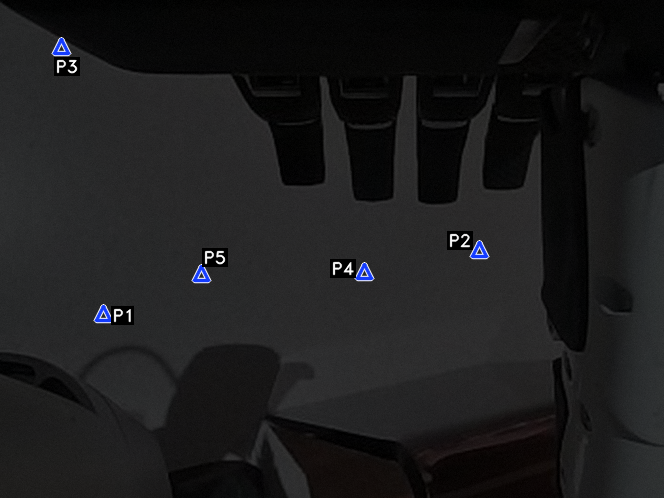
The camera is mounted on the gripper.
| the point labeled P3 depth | 68 centimetres |
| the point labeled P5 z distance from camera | 62 centimetres |
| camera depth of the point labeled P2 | 70 centimetres |
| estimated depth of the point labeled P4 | 66 centimetres |
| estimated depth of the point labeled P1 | 59 centimetres |
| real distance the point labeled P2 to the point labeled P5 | 31 centimetres |
